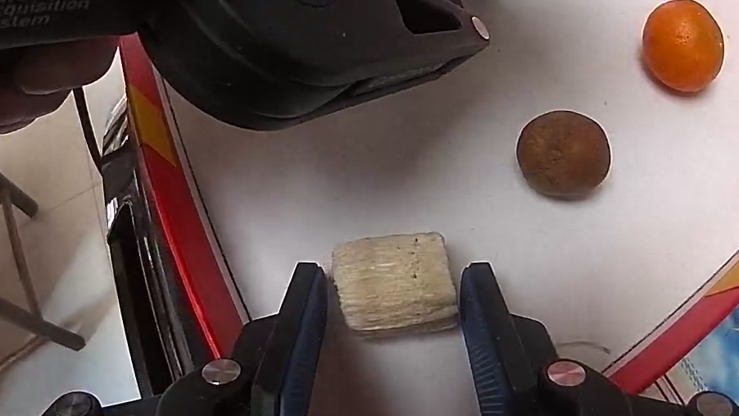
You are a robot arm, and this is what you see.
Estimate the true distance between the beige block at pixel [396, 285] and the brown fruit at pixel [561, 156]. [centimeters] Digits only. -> 5.3
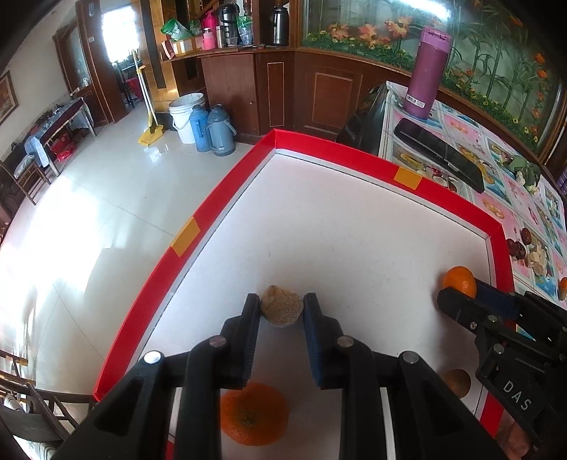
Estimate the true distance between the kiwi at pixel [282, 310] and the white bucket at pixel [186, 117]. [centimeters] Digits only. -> 167.1
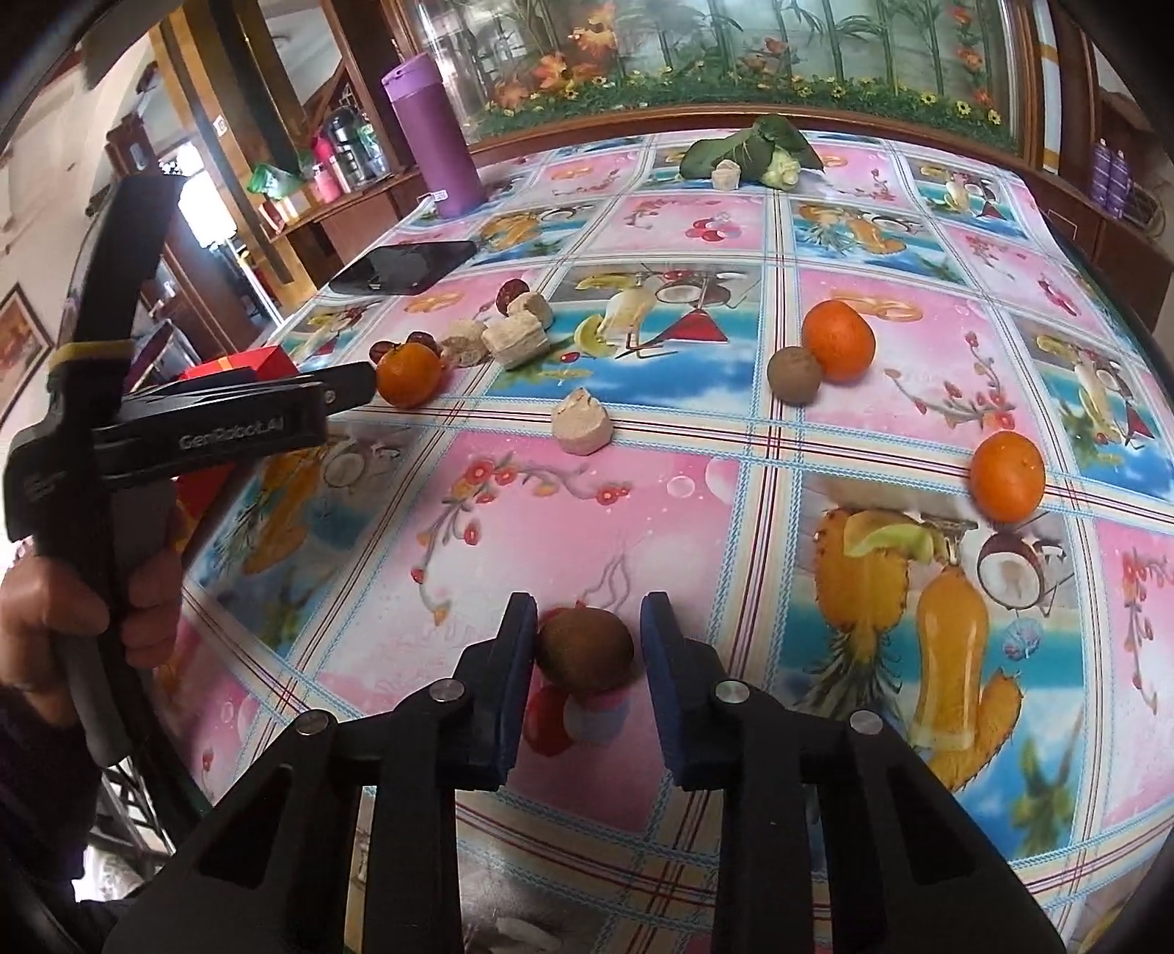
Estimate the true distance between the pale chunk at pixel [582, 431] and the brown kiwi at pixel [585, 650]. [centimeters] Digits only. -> 8.2
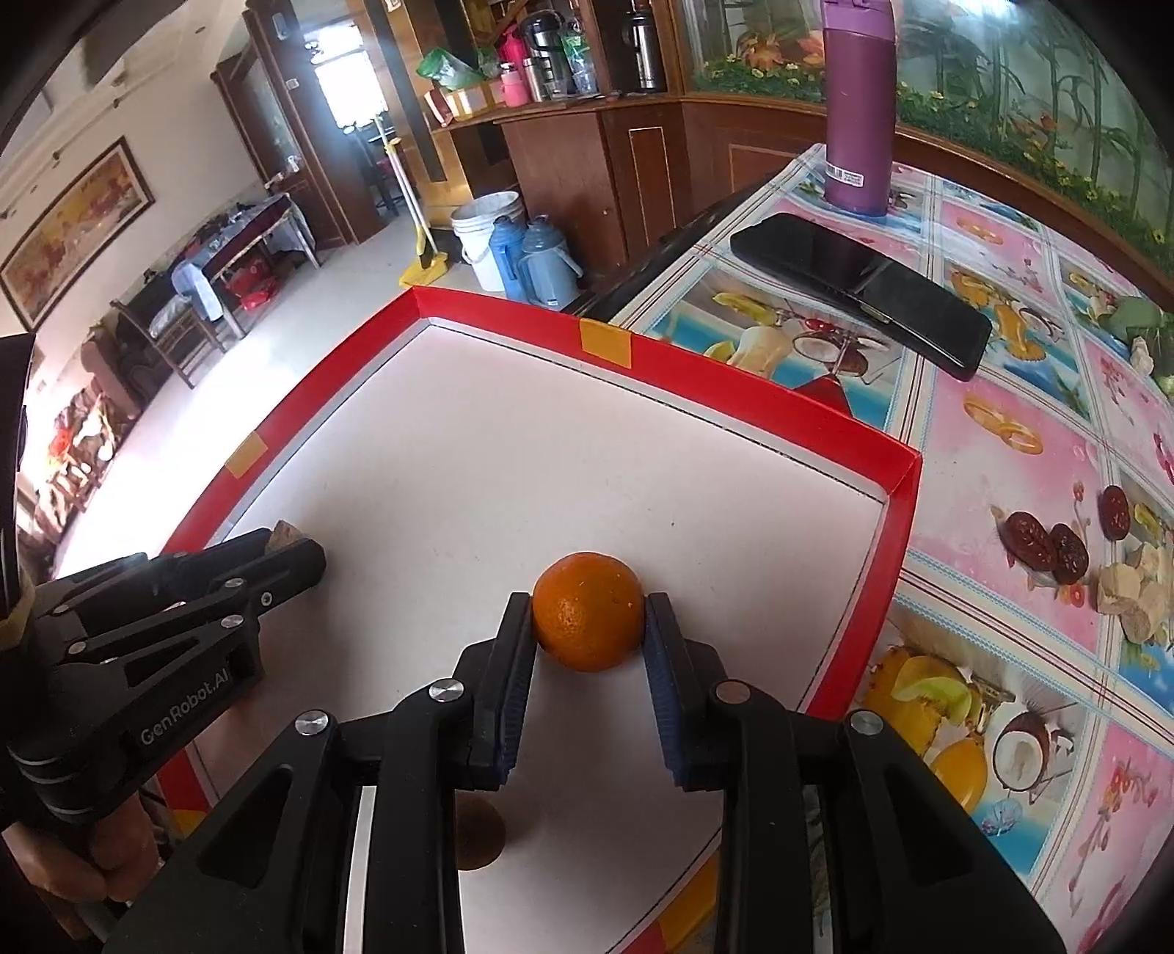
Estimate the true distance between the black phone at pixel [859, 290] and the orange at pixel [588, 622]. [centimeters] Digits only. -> 23.1
